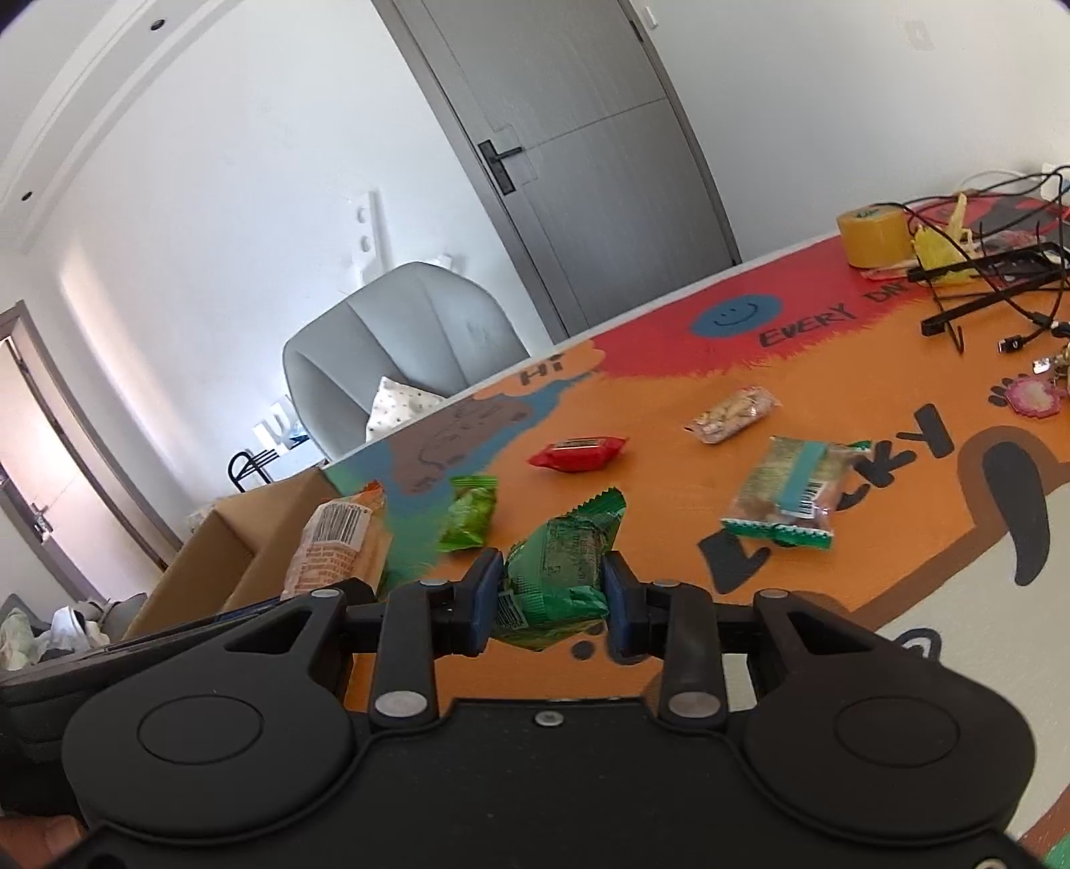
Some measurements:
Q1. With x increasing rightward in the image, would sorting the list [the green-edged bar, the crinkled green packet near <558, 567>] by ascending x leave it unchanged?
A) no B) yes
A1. A

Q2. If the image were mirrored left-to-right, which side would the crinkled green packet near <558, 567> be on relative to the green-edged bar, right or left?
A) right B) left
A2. A

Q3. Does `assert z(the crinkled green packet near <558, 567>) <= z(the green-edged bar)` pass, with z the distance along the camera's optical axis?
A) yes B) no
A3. A

